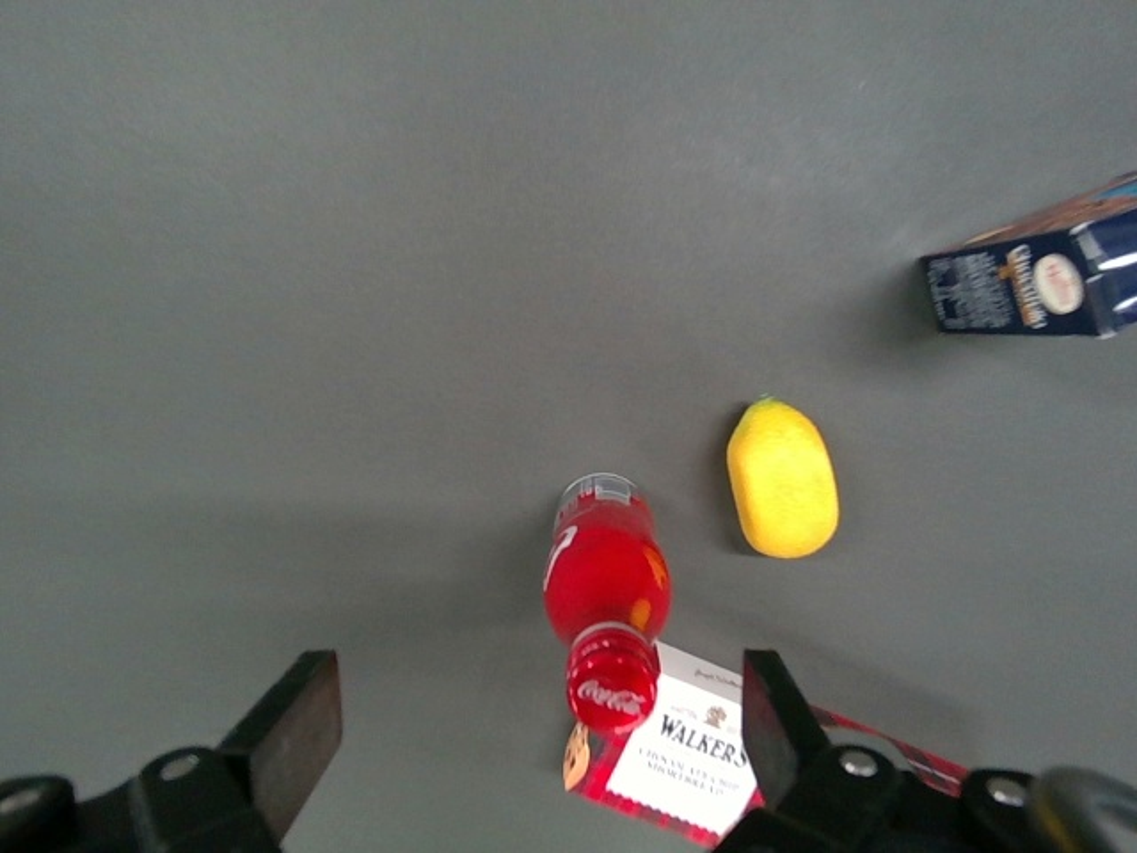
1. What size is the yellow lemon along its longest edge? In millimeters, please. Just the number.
84
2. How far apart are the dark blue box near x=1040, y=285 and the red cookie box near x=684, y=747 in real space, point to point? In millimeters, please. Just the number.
277
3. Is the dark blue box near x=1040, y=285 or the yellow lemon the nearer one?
dark blue box
